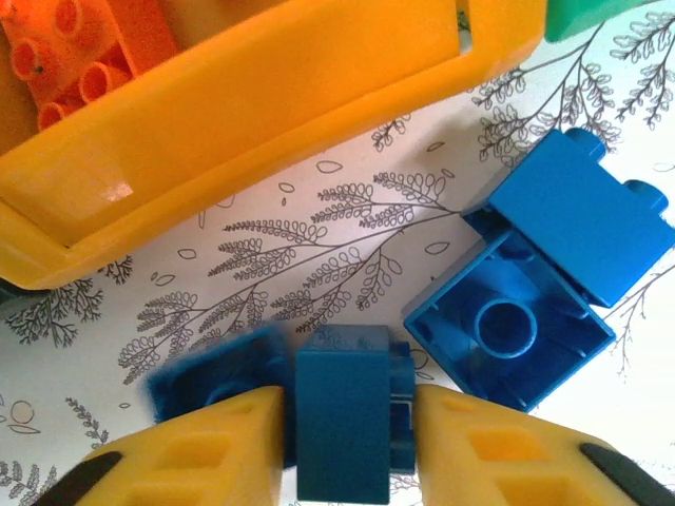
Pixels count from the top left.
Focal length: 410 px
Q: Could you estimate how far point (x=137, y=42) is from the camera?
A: 9.0 centimeters
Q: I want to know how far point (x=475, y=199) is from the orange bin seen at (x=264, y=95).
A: 6.2 centimeters
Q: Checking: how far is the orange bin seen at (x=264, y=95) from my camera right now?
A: 7.5 centimeters
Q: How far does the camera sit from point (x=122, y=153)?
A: 7.6 centimeters
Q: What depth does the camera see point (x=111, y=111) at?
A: 7.1 centimeters
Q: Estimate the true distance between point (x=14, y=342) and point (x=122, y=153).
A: 9.0 centimeters
